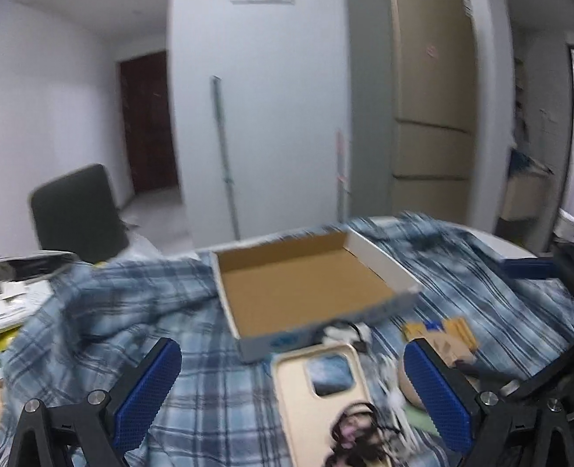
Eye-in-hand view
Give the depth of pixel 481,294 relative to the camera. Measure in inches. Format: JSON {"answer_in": 13.3}
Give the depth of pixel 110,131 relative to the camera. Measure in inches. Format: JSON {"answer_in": 113.4}
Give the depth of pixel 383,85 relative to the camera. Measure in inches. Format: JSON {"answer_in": 40.1}
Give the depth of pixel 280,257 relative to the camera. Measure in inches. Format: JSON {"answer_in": 17.1}
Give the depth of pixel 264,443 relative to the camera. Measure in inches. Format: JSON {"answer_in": 7.0}
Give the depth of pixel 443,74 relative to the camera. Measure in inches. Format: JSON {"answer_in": 35.7}
